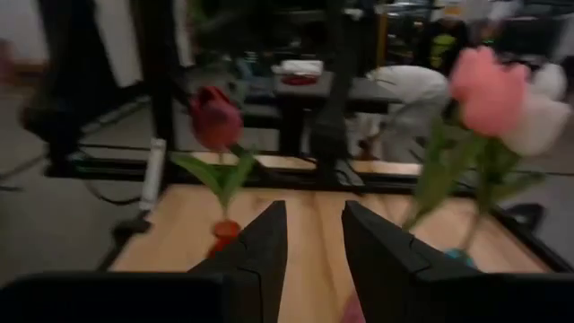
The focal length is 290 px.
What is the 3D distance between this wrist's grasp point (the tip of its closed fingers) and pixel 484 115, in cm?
16.3

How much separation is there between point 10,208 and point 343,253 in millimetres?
2056

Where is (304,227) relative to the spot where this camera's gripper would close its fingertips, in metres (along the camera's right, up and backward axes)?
(0.017, -0.103, -0.438)

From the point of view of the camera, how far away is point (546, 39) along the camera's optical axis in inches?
137.53

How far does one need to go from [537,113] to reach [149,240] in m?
0.52

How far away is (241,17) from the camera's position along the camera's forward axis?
0.904 feet

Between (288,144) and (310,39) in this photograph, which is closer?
(310,39)

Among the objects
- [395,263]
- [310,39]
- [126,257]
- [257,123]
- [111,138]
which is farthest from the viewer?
[111,138]

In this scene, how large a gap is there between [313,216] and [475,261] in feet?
0.96

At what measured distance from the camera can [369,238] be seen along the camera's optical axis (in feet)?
0.26

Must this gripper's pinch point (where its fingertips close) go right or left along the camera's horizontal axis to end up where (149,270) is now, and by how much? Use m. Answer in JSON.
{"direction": "left", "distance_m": 0.217}

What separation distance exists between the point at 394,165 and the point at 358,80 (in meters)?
0.56

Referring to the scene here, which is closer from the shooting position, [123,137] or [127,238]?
[127,238]

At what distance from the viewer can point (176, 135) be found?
615 mm

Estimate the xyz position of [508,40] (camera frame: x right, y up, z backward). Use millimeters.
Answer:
(2808, 1563, -3689)

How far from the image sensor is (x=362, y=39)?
620 millimetres

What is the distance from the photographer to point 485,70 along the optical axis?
0.679ft

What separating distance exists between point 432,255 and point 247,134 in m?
0.98

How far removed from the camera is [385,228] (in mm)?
81

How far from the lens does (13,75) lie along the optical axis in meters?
3.47

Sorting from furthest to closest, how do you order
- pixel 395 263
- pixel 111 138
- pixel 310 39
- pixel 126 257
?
pixel 111 138, pixel 126 257, pixel 310 39, pixel 395 263

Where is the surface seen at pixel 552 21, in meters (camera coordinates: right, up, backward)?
(3.104, 1.678, -3.421)

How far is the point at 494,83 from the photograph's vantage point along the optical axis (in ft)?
0.65

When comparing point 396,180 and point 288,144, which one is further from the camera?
point 288,144

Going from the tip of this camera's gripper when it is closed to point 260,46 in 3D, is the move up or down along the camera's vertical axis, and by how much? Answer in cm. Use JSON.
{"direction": "up", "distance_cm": 13.4}

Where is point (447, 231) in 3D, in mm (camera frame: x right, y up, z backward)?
(311, -136, -568)

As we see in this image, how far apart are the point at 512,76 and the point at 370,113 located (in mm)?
865
